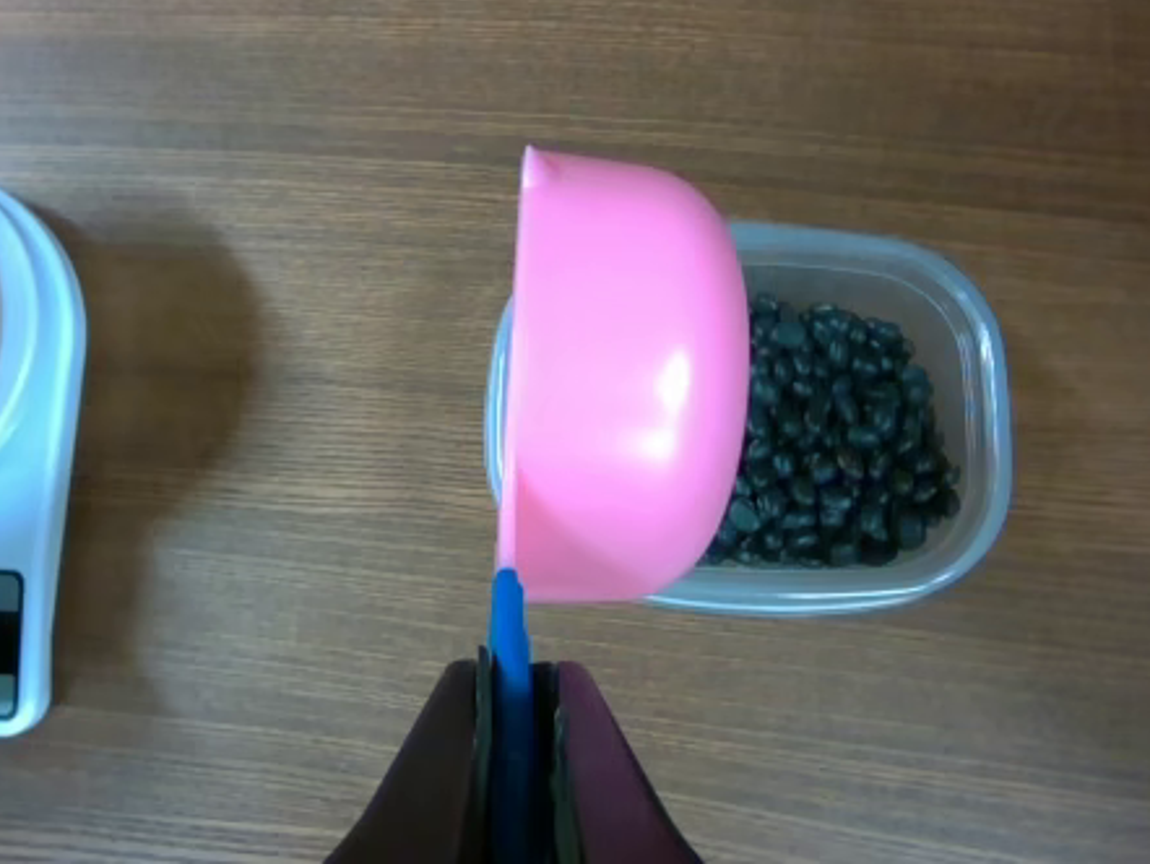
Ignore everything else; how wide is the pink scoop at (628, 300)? The pink scoop at (628, 300): about 3.1 cm.
